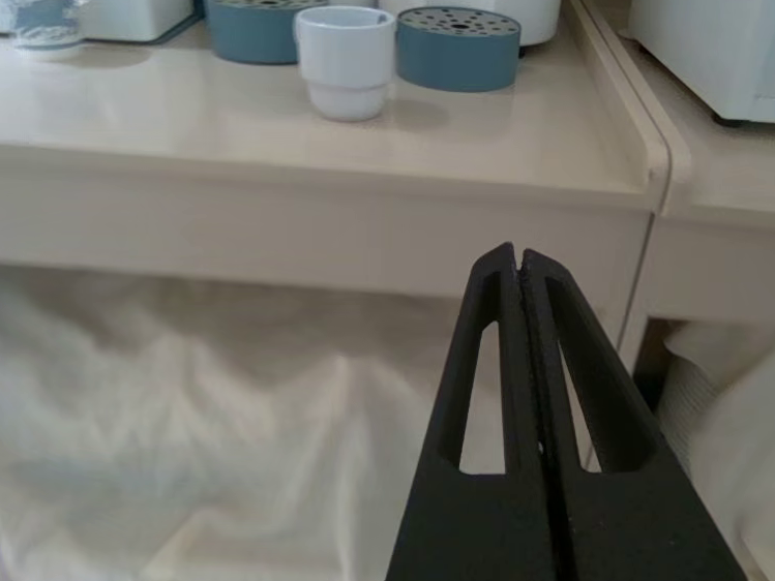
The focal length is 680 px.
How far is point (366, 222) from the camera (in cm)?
48.9
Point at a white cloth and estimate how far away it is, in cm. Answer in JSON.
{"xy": [185, 418], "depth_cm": 73.6}
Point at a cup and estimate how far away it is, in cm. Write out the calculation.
Position in the image: (341, 33)
Edges: (299, 63), (393, 63)
Size in pixels = 393 - 299 = 94 px
Physical size ~ 7.1 cm
Distance from the camera = focal length * physical size / size in pixels = 680 * 7.1 / 94 = 51.4 cm
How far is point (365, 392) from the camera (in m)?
0.719
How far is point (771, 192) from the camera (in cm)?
49.2
